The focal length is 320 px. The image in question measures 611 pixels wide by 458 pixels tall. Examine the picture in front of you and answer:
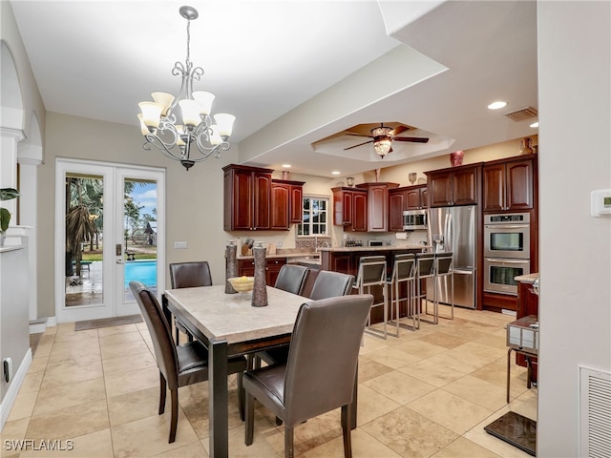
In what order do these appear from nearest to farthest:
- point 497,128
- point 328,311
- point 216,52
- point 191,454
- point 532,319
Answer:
point 328,311 < point 191,454 < point 532,319 < point 216,52 < point 497,128

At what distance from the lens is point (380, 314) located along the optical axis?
4551 millimetres

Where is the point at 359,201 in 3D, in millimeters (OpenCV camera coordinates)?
(1225, -618, 7191)

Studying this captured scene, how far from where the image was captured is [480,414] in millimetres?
2225

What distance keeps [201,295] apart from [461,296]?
4519 mm

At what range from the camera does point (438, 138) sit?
4.73 meters

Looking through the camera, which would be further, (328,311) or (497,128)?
(497,128)

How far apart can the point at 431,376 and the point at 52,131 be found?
5445 millimetres

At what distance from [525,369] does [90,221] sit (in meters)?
5.64

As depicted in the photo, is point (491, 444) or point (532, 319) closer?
point (491, 444)

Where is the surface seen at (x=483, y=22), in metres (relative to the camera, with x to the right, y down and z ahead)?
(1.05, -1.22, 1.87)

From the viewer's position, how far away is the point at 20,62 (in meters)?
2.66

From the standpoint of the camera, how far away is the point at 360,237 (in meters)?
7.63

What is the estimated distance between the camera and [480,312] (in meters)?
5.10

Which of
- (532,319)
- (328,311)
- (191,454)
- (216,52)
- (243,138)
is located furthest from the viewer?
(243,138)

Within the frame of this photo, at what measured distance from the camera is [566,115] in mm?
1380

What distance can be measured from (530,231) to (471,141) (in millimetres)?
1697

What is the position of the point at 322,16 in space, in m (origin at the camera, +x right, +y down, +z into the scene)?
(0.13, -1.61, 2.39)

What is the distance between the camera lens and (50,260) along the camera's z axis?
4316mm

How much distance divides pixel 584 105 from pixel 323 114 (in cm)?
262

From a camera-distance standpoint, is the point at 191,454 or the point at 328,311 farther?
the point at 191,454

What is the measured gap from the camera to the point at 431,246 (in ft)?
18.4

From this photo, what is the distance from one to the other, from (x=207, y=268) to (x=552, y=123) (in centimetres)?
318
